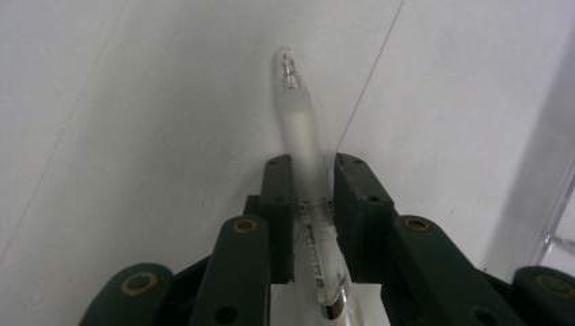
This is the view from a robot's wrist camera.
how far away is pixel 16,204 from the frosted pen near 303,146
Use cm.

Somewhere around 10.3 cm.

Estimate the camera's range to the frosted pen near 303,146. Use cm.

9.0 cm from the camera.

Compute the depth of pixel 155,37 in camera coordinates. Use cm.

Roughly 10.7 cm.

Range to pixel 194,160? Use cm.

About 10.8 cm from the camera.

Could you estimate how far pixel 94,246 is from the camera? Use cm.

Roughly 10.5 cm.

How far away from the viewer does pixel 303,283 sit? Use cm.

11.2 cm, roughly.

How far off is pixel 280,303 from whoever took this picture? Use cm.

11.1 cm or so.

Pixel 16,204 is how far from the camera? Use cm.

I'd estimate 10.3 cm.

